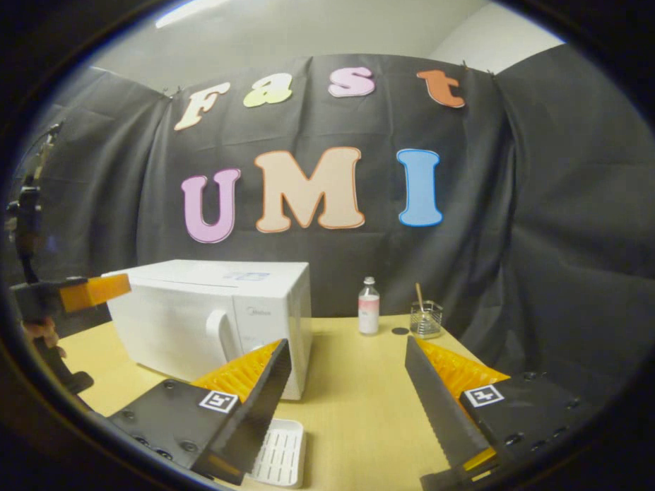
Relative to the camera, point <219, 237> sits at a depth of 77cm.
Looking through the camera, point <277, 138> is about 72cm away.
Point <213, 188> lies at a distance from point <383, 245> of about 65cm.
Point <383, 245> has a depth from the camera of 71cm.
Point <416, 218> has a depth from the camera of 69cm.
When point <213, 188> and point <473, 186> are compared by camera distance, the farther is point <213, 188>.
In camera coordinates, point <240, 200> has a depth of 75cm.
